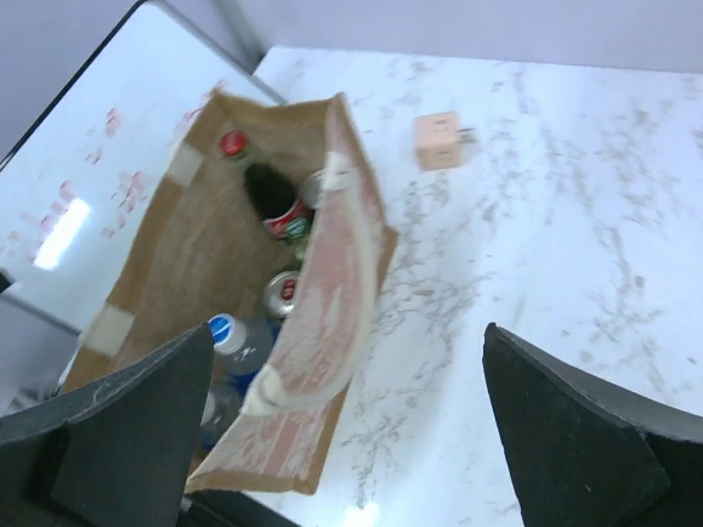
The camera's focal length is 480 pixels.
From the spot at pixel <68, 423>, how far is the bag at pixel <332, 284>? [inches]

~12.5 inches

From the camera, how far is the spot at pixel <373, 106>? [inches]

~30.2 inches

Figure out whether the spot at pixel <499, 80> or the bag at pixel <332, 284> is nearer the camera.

The bag at pixel <332, 284>

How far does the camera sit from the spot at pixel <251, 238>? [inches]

~21.9 inches

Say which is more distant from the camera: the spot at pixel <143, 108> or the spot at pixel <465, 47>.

The spot at pixel <465, 47>

